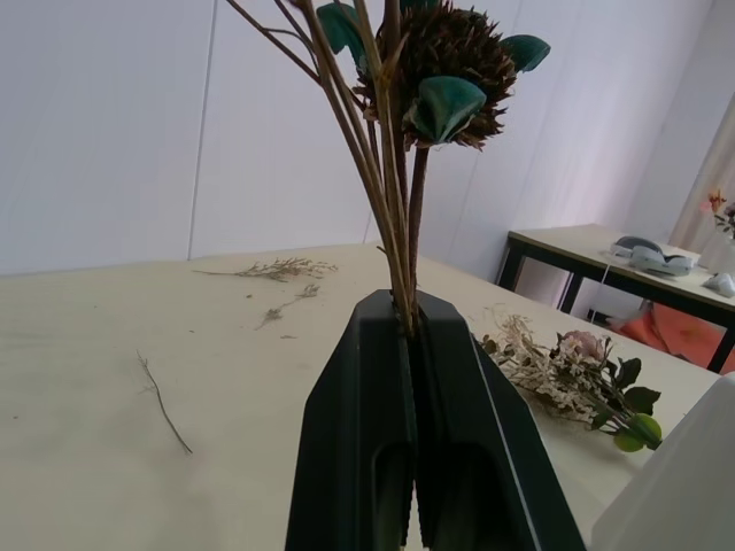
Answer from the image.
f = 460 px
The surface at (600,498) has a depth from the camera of 33 cm.
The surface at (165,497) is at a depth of 26 cm.
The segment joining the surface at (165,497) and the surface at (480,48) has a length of 27 cm.
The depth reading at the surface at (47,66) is 44 cm.
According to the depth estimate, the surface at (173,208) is 60 cm from the camera.
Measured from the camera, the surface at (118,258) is 57 cm away.
